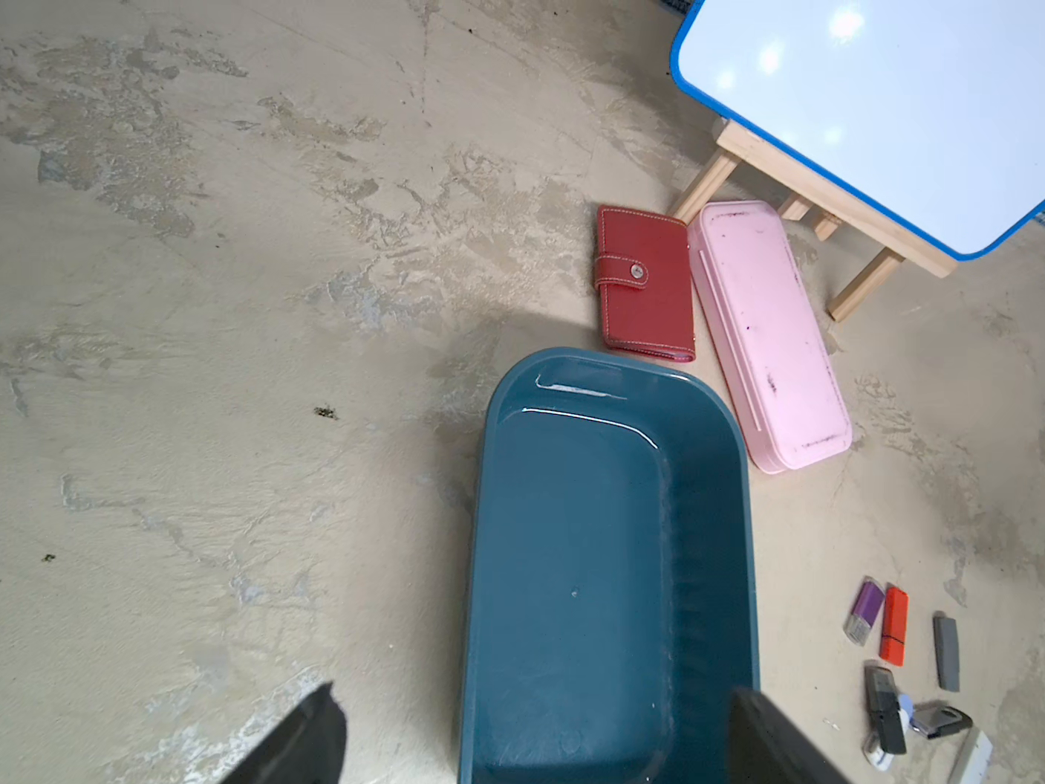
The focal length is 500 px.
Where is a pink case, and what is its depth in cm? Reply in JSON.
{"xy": [794, 419], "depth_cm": 37.1}
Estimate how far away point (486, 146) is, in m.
0.358
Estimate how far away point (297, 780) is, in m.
0.077
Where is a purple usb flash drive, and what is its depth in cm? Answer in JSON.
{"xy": [868, 602], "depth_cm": 40.0}
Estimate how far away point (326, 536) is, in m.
0.268
